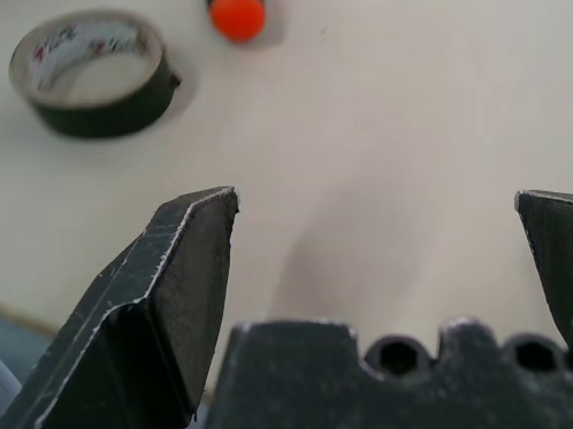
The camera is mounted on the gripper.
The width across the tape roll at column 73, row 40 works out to 5 centimeters.
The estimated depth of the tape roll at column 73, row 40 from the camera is 17 centimeters.
